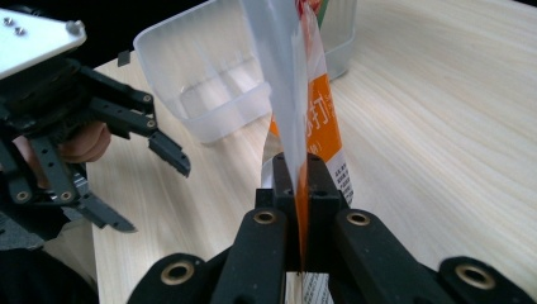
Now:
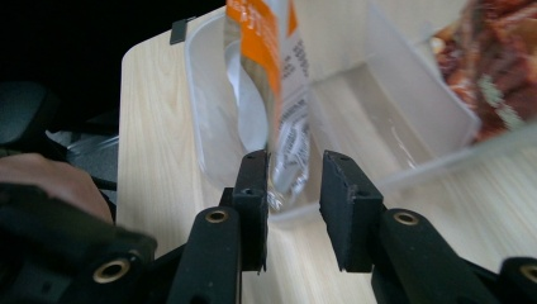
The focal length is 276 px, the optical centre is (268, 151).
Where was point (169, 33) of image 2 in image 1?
[116, 61]
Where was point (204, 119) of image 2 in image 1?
[150, 74]
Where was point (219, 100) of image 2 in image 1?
[158, 75]
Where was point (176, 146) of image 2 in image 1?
hidden
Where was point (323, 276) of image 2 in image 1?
[234, 162]
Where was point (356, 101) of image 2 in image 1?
[248, 76]
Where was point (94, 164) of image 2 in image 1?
hidden
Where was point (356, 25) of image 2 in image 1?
[239, 32]
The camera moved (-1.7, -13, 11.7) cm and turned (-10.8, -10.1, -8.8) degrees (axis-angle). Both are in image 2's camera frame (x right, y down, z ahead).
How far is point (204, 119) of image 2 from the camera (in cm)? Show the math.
Match in image 1: (150, 74)
Lens distortion: small
With the camera's turn undone = (150, 74) rotated by (10.8, 10.1, 8.8) degrees = (214, 6)
Disparity in y = 6 − 119 = -113 px
Pixels from centre = 6 − 151 = -145 px
Depth = (focal length × move down − pixels from centre × move ahead) / disparity = (276 × (-13) − (-145) × 11.7) / (-113) = (-3588 − (-1696.5)) / (-113) = -1891.5 / (-113) = 16.7 cm
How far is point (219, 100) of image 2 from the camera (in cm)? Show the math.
Match in image 1: (158, 75)
Lens distortion: small
With the camera's turn undone = (158, 75) rotated by (10.8, 10.1, 8.8) degrees = (222, 8)
Disparity in y = 8 − 100 = -92 px
Pixels from centre = 8 − 151 = -143 px
Depth = (focal length × move down − pixels from centre × move ahead) / disparity = (276 × (-13) − (-143) × 11.7) / (-92) = (-3588 − (-1673.1)) / (-92) = -1914.9 / (-92) = 20.8 cm
